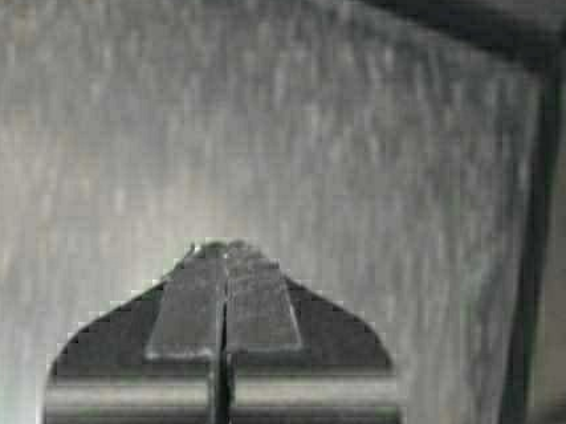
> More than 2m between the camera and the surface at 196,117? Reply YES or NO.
NO
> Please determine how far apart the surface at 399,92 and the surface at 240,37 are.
0.26m
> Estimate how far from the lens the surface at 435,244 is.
1.21m
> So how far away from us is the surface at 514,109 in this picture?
1.35m
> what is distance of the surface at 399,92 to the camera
1.32m
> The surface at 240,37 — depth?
1.30m
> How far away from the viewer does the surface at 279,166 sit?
1.21m
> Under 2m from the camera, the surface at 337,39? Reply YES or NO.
YES
